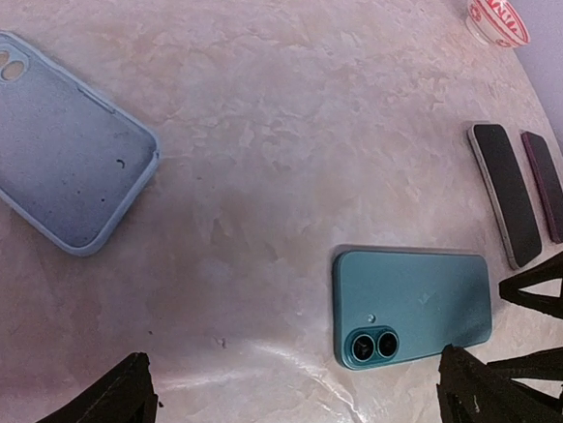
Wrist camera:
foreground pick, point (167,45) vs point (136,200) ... Point (136,200).
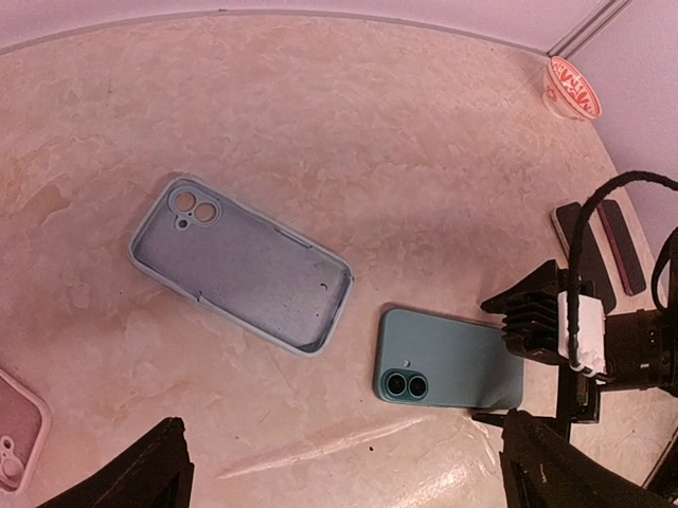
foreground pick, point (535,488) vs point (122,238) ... Point (535,488).
